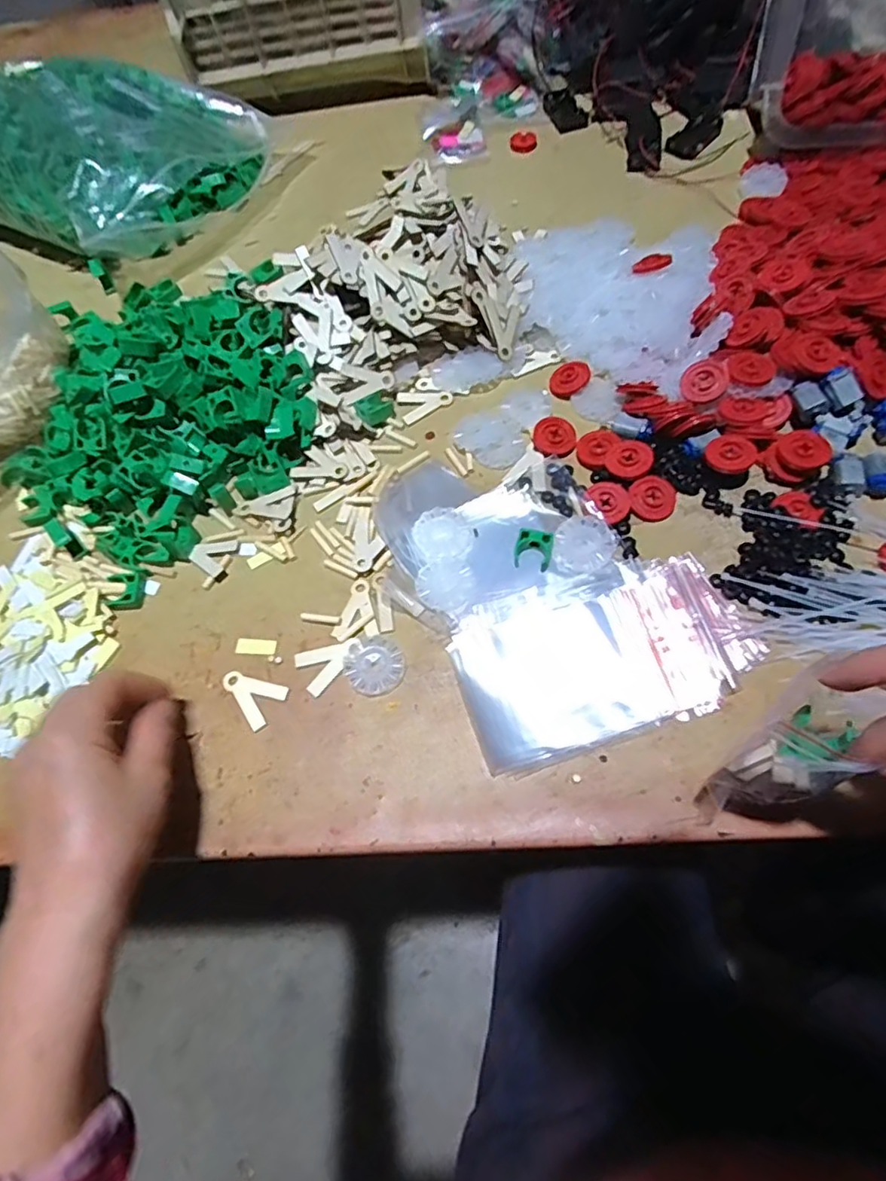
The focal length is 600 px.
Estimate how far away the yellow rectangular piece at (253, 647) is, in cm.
40.7
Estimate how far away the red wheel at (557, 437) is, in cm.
45.6
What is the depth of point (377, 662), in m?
0.384
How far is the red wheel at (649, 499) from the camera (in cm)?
42.4
